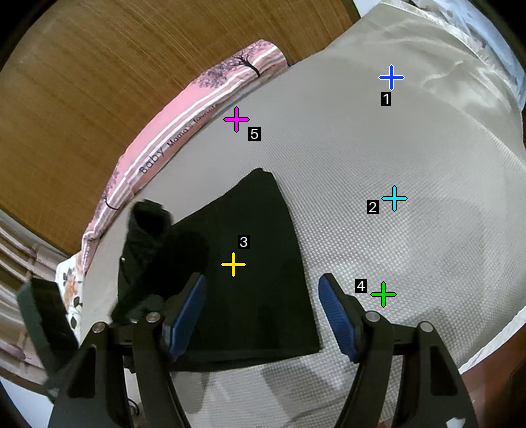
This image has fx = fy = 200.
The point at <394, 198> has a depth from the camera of 162 mm.
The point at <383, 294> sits 136 mm from the camera.
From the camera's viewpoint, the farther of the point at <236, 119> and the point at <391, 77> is the point at <236, 119>.
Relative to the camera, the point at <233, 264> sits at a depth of 216 mm.
